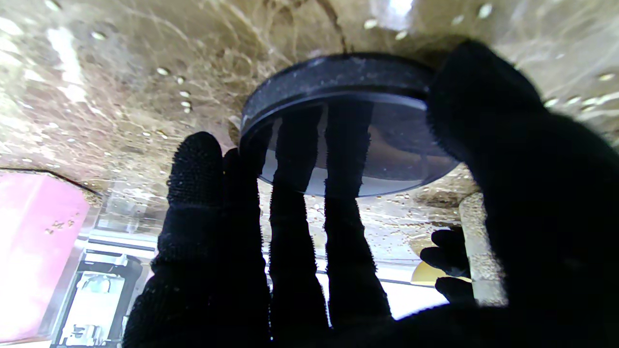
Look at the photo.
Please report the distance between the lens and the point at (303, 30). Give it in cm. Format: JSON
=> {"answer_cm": 6.9}
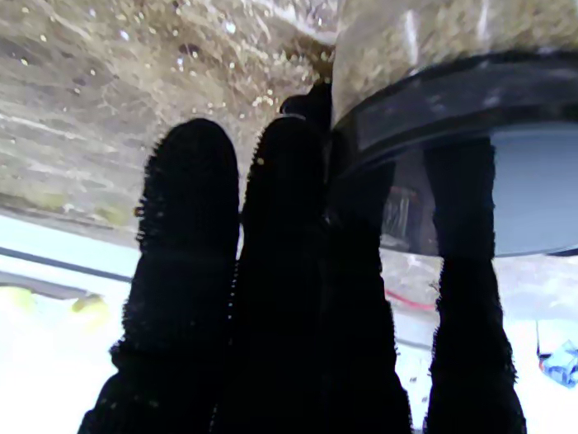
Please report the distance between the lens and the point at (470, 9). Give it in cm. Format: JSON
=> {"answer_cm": 8.4}
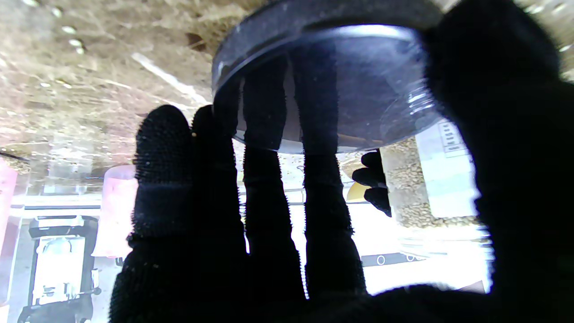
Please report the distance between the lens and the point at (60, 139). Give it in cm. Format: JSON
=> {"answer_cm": 15.7}
